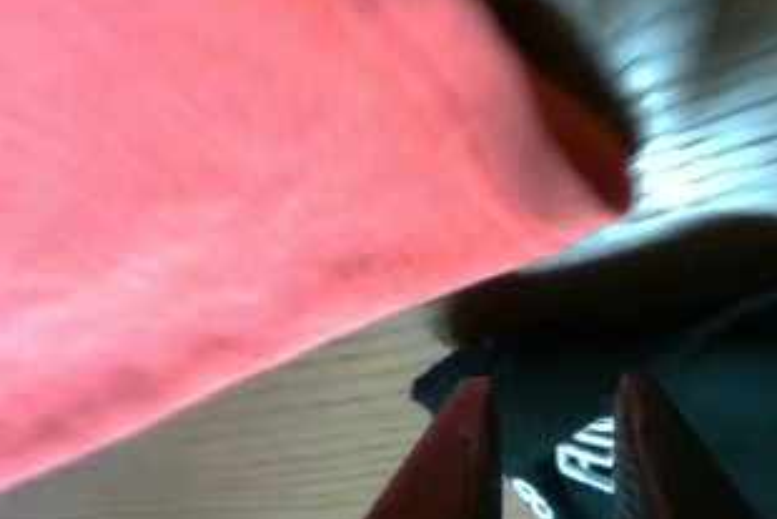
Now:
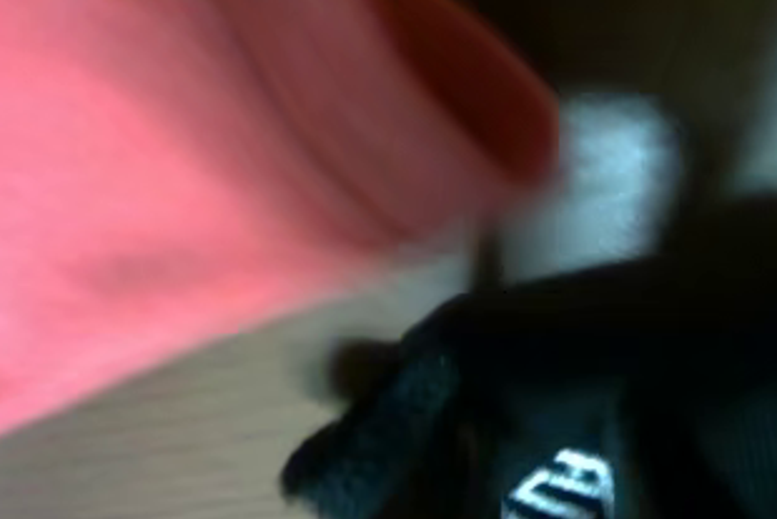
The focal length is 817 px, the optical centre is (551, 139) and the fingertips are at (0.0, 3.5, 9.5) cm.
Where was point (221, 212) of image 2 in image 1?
[430, 228]
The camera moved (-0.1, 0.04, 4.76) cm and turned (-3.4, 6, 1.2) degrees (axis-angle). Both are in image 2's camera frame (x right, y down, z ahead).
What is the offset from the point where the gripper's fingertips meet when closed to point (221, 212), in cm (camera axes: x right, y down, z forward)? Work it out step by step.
Match in image 1: (430, 228)
Lens distortion: small
Corrected for the turn = (430, 228) rotated by (3.4, -6, -1.2) degrees = (343, 184)
Disparity in x = 343 - 221 = 122 px
Pixels from centre = 343 - 551 = -208 px
Depth = (focal length · move right - pixels from centre · move ahead) / disparity = (817 · (-0.1) - (-208) · 4.76) / 122 = (-81.7 - (-990.08)) / 122 = 908.38 / 122 = 7.4 cm
Right of the camera = (x - centre x) · depth / focal length = (221 - 551) · 7.4 / 817 = -3.0 cm
Down from the camera = (y - centre y) · depth / focal length = (212 - 139) · 7.4 / 817 = 0.7 cm
Offset = (right, down, depth) - fingertips = (-3.0, 0.7, 7.4) - (0.0, 3.5, 9.5) = (-3.0, -2.8, -2.1) cm
If I closed now, would that point be between the fingertips? no
